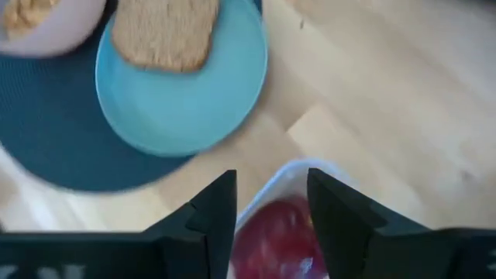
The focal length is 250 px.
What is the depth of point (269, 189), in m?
0.239
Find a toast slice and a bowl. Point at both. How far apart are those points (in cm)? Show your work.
Toast slice: pixel (163, 28), depth ≈ 25.8 cm
Bowl: pixel (60, 33), depth ≈ 24.5 cm
Offset in the image plane ≈ 9.6 cm
Depth offset = 25.8 − 24.5 = 1.3 cm
Total distance = √(offset in the image plane² + depth offset²) = √(9.6² + 1.3²) = 9.7 cm
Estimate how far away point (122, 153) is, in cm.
28.3
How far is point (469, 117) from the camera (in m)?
0.213
